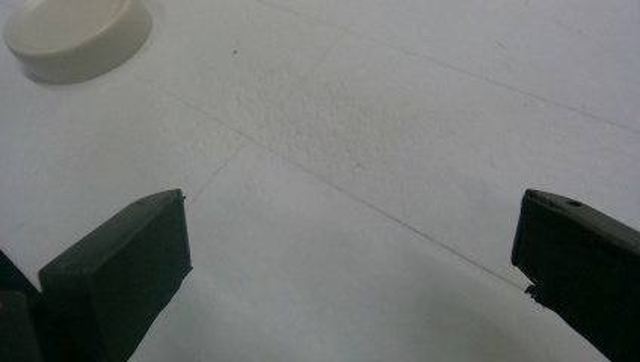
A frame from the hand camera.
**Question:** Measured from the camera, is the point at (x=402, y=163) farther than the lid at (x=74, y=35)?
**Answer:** No.

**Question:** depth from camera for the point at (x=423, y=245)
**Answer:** 0.135 m.

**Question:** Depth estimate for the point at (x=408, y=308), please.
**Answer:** 0.124 m.

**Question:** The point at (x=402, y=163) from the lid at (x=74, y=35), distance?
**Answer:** 0.202 m.

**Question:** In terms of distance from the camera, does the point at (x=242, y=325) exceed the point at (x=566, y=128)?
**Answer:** No.

